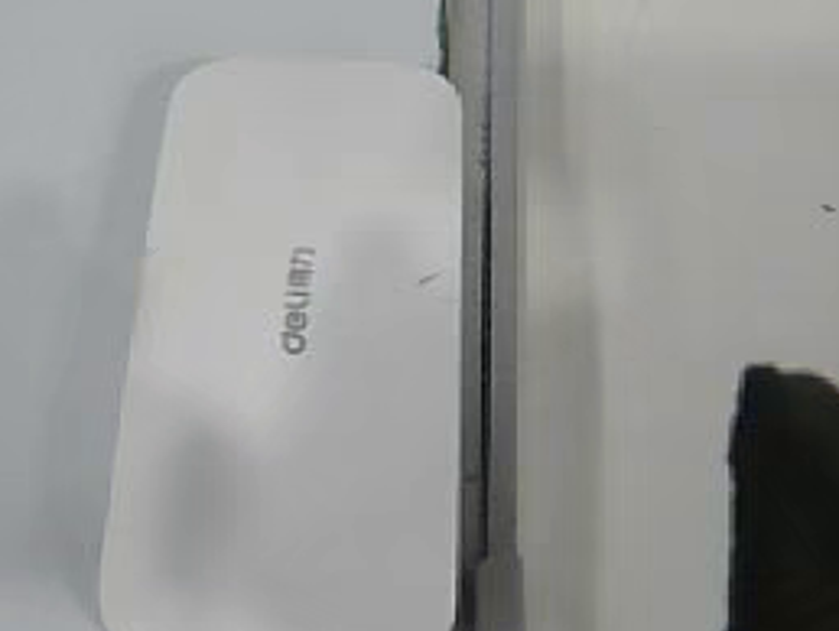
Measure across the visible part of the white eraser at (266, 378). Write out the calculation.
Actual size ≈ 6.1 cm
Opposite edges: (124, 372), (459, 387)
Size in pixels = √((459 - 124)² + (387 - 372)²) = 335 px
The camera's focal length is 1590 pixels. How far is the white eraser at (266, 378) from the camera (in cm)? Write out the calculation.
Depth = focal length × actual size / size in pixels = 1590 × 6.1 / 335 = 29.0 cm
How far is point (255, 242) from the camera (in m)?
0.307
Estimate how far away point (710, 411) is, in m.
0.334
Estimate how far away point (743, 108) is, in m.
0.378
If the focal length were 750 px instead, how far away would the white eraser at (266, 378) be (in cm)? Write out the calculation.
Depth = focal length × actual size / size in pixels = 750 × 6.1 / 335 = 13.7 cm
